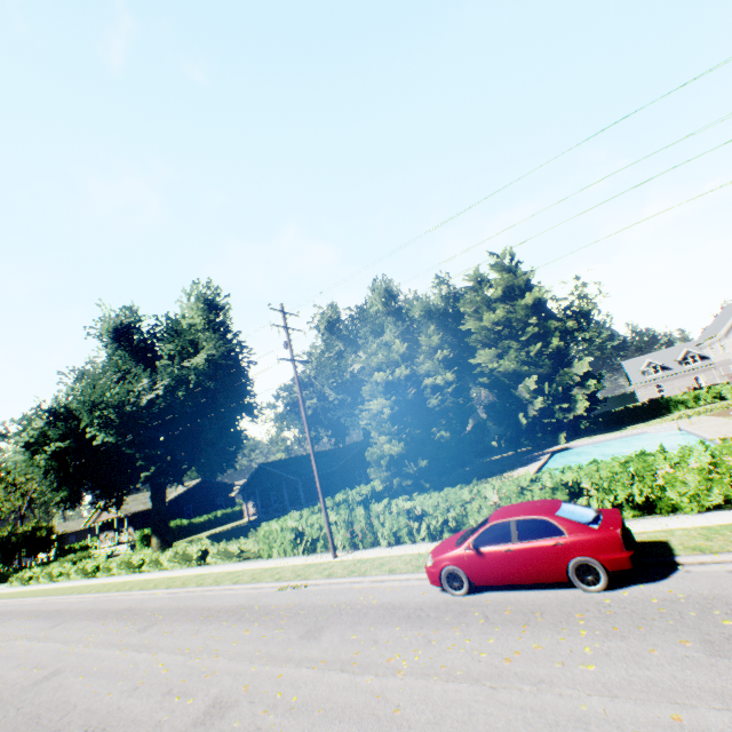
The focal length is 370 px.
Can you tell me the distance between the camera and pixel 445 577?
9.23m

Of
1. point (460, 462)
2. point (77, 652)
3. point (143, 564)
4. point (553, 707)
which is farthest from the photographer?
point (460, 462)

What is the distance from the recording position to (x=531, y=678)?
555cm

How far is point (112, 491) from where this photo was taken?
32.2 meters

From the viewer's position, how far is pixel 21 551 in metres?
49.4

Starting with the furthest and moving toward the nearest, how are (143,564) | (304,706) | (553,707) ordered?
1. (143,564)
2. (304,706)
3. (553,707)

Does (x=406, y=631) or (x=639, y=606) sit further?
(x=406, y=631)

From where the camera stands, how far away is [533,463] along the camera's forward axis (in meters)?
29.8

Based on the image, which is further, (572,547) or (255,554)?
(255,554)

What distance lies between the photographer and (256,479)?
124ft

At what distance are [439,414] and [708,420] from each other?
21.0m

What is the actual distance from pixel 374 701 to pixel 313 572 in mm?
8827

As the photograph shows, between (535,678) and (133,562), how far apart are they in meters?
29.0

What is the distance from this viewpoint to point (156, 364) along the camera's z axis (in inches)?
1296

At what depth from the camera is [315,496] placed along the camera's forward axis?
39281 mm

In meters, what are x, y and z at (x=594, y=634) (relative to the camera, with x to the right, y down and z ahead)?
(3.87, 4.55, 6.21)

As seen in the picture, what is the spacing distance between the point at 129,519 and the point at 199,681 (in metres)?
55.6

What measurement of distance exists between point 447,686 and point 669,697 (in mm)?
2966

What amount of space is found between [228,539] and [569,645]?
32293 mm

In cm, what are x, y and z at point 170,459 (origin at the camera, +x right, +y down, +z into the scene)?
(-1768, 845, 3319)

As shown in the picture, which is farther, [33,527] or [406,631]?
[33,527]

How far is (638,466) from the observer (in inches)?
426

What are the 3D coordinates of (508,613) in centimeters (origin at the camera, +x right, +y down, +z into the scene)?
(296, 515, 761)
